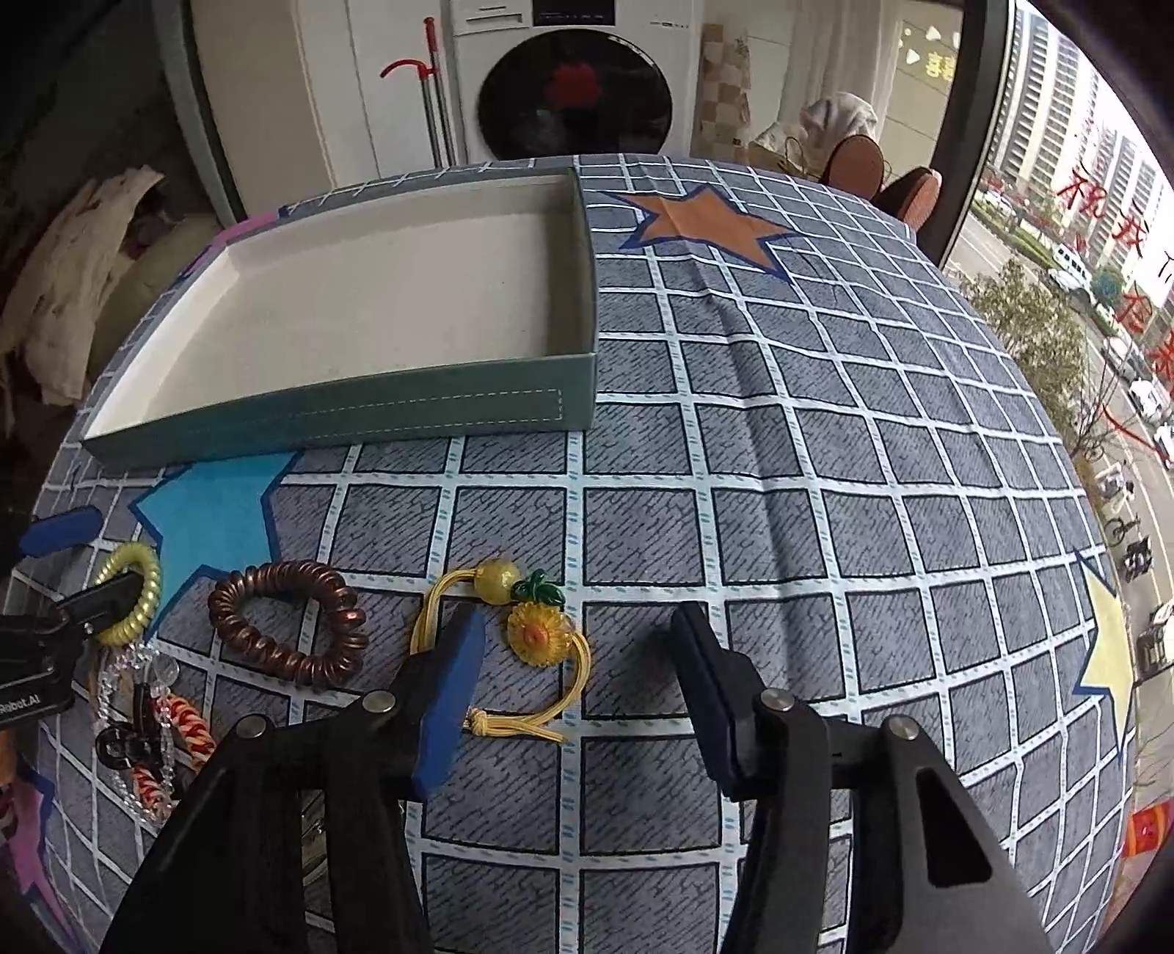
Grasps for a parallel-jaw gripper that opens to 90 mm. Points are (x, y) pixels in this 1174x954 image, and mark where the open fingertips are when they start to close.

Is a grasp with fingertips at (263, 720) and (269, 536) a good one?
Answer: Yes

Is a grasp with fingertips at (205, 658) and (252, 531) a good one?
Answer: No

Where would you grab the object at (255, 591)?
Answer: [[269, 705], [329, 539]]

